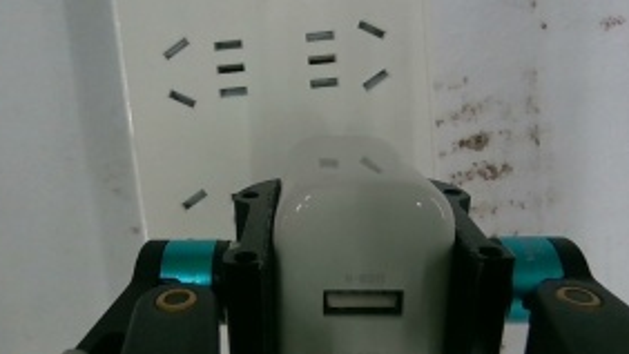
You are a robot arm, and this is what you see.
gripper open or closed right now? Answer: Closed on an object
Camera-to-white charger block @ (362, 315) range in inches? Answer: Approx. 3.2 inches.
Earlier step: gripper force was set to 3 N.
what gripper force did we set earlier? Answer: The gripper force was set to 3 N.
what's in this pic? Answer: A wrist-camera view of a black gripper with teal parts holding a white USB charger over a white power strip on a pale, stained surface.
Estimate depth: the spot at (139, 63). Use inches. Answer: Approx. 5.2 inches.
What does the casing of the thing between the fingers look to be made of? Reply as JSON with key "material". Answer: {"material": "plastic"}
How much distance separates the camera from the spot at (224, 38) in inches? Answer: Approx. 5.2 inches.
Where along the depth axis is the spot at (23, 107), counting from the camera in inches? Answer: Approx. 6.2 inches.
